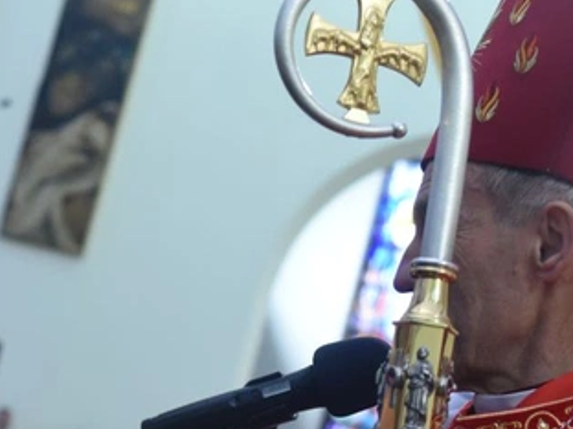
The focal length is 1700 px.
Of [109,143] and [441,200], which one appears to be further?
[109,143]

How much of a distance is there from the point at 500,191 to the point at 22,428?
12042 mm

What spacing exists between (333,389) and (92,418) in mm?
11922

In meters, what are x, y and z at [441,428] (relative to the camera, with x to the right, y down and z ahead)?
(0.15, 0.20, 1.63)

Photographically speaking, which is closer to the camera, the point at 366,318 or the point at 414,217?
the point at 414,217

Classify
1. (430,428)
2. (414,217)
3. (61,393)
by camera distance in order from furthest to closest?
(61,393)
(414,217)
(430,428)

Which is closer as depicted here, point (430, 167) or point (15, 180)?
point (430, 167)

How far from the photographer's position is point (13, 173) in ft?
45.1

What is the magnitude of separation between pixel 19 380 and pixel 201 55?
305cm

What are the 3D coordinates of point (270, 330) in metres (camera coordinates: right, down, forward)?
(-0.14, 1.09, 15.89)

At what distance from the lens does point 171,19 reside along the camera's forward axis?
14.0m

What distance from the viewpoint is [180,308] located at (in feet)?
45.5

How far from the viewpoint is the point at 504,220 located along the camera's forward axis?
1.98 meters

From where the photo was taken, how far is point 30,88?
13824 millimetres

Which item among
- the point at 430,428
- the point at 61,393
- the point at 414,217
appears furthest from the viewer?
the point at 61,393

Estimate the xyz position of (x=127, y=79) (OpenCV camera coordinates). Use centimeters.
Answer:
(-130, -110, 1387)

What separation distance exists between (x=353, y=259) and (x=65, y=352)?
3.38 meters

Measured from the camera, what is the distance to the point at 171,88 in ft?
45.8

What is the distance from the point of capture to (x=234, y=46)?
13976 mm

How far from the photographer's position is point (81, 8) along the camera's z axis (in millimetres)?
13917

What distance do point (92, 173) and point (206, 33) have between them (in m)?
1.48

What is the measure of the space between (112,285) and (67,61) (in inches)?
73.6

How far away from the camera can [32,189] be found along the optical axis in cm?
1378
